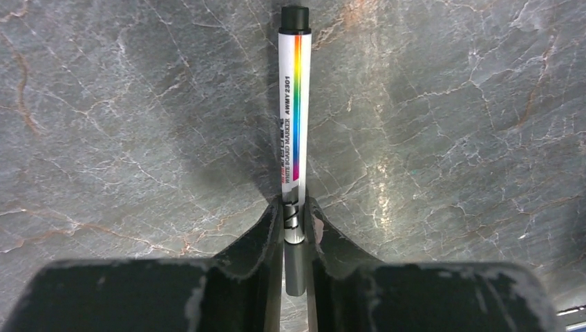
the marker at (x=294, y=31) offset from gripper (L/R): right by 0.1 cm
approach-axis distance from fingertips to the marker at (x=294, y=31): 1.4 cm
